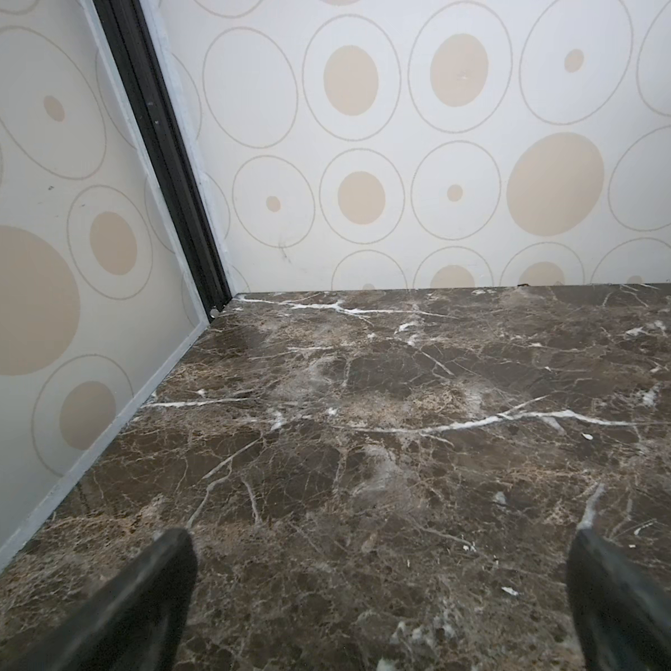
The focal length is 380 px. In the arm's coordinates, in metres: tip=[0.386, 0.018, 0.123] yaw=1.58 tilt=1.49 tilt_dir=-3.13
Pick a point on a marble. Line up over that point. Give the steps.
Marble: pixel (383, 445)
Where the gripper would land: below the picture
Offset right in the picture ≈ -0.004 m
Offset up in the picture ≈ 0.139 m
Picture right, in the arm's axes = (cos(yaw), sin(yaw)) = (cos(1.58), sin(1.58)) = (-0.009, 1.000)
Picture up, in the arm's axes = (-sin(yaw), cos(yaw)) = (-1.000, -0.009)
Move = offset right × picture right + offset up × picture up = -0.004 × (-0.009, 1.000) + 0.139 × (-1.000, -0.009) = (-0.139, -0.005) m
Target = tip + move = (0.386, 0.018) + (-0.139, -0.005) = (0.247, 0.013) m
Length of the move = √((-0.139)² + (-0.005)²) = 0.139 m
Lined up before moving (within 0.02 m)? 0.139 ≥ 0.02, so no
